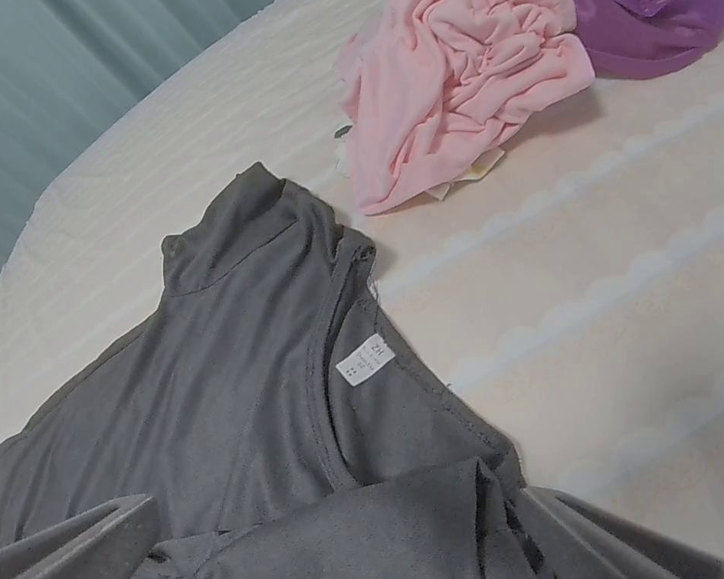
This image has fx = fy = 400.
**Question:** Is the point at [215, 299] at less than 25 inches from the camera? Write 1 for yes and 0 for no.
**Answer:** 1

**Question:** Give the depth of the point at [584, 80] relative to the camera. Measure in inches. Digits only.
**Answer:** 8.8

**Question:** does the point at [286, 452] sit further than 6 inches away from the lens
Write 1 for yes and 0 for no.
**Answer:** 1

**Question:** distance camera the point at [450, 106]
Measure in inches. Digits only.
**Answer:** 10.9

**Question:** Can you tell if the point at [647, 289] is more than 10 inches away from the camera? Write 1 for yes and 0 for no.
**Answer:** 0

